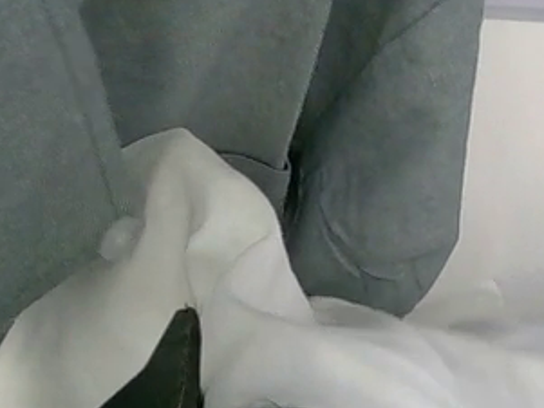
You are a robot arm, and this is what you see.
depth at the point at (84, 156) (millimetres): 146
nearer of the point at (40, 264) and the point at (257, 161): point at (40, 264)
estimated depth of the point at (91, 143) (millimetres): 146
which nearer the point at (479, 76) vs the point at (67, 228): point at (67, 228)
distance from the point at (40, 264) to the point at (479, 76) (millimetres): 562
